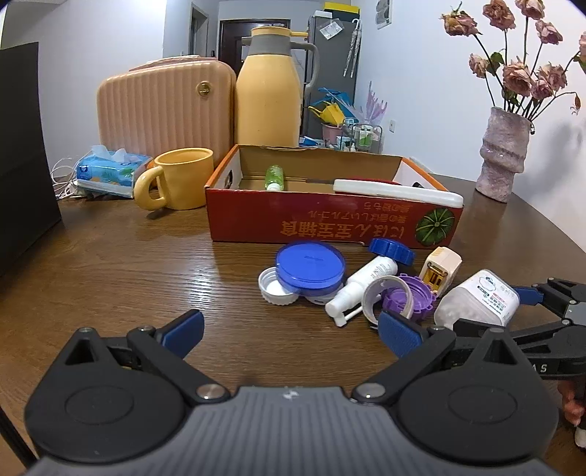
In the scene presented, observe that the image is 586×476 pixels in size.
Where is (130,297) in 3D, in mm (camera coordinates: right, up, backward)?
(-163, -53, -238)

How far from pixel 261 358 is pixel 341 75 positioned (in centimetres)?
309.2

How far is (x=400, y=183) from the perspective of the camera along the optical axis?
489 millimetres

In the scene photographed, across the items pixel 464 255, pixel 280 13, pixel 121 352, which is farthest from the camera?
pixel 280 13

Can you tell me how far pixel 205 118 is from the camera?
473 millimetres

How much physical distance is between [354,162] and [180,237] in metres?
0.344

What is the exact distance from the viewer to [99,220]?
1.191 feet

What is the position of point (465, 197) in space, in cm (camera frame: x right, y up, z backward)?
(40.9, 11.0, -54.6)

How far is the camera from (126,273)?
0.877ft

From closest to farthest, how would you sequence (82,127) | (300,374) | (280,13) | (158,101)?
1. (300,374)
2. (158,101)
3. (82,127)
4. (280,13)

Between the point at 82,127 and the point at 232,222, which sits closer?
the point at 232,222

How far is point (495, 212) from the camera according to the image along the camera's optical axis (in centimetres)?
49.6

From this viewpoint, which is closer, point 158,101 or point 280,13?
point 158,101

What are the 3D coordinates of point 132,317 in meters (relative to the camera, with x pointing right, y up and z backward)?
(-0.148, -0.068, -0.217)

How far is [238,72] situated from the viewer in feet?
12.662

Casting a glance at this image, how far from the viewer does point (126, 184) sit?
41.0 centimetres

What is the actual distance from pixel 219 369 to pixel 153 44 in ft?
9.566

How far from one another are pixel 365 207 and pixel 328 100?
102.93 inches

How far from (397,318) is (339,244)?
21.8 centimetres

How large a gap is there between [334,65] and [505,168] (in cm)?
263.8

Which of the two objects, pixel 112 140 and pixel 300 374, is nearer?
pixel 300 374

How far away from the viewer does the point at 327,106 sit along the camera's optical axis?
251.3 centimetres

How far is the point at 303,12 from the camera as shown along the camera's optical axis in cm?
325.6
